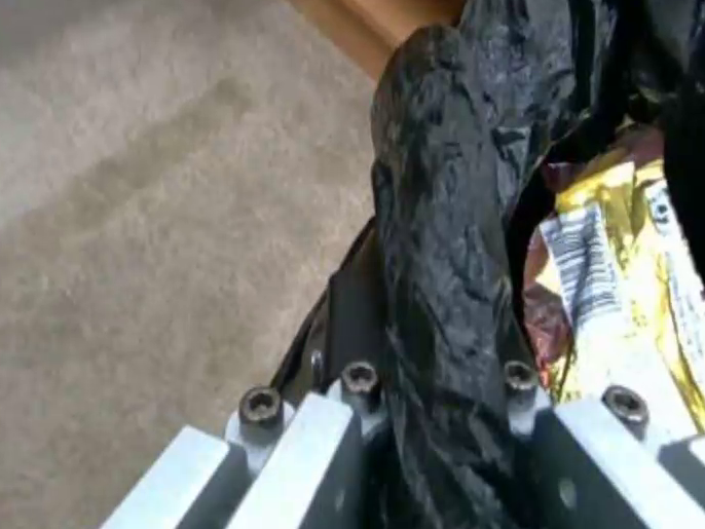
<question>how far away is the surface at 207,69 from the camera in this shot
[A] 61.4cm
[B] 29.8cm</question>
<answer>[A] 61.4cm</answer>
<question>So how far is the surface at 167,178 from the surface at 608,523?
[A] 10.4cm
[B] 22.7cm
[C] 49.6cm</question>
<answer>[C] 49.6cm</answer>
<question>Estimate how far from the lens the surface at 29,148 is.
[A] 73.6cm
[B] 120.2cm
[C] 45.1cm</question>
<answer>[C] 45.1cm</answer>
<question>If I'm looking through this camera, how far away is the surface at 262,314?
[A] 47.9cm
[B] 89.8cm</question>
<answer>[A] 47.9cm</answer>
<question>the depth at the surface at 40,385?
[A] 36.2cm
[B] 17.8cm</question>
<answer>[A] 36.2cm</answer>
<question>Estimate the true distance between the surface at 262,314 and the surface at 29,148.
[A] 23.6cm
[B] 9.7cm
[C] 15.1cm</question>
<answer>[A] 23.6cm</answer>
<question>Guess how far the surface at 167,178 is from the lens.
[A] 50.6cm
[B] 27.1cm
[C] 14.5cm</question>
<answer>[A] 50.6cm</answer>
